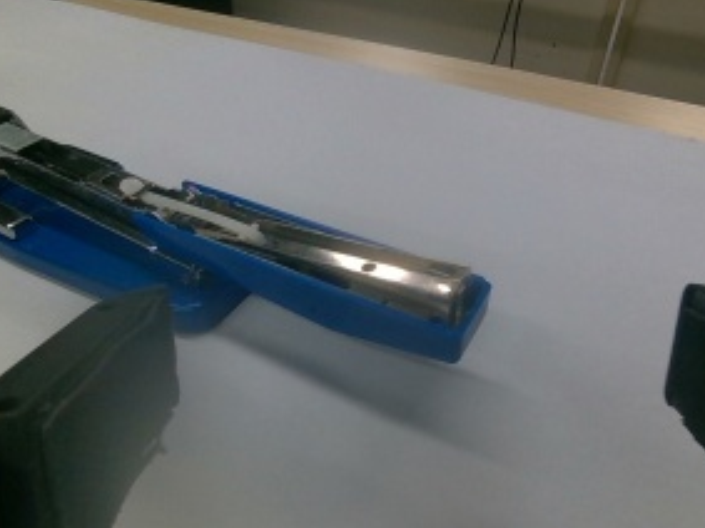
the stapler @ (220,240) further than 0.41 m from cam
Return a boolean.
False
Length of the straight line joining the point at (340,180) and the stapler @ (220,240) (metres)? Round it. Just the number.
0.09
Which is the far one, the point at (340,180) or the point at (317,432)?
point at (340,180)
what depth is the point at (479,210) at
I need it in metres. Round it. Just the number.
0.23
